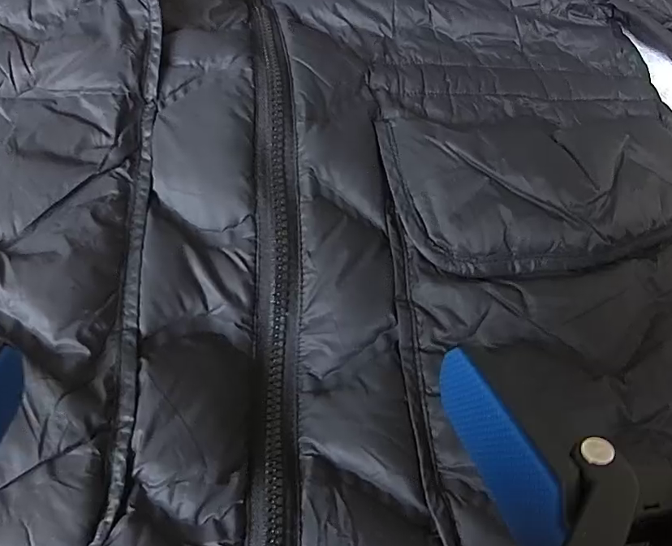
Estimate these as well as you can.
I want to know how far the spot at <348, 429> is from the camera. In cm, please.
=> Looks like 18.6 cm.
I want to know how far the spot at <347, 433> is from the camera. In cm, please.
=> Looks like 18.5 cm.
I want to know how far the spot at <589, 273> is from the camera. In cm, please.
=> Looks like 21.9 cm.
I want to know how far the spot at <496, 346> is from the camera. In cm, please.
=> Looks like 20.1 cm.
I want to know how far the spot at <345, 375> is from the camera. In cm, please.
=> Looks like 19.7 cm.
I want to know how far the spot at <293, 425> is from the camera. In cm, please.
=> Looks like 18.7 cm.
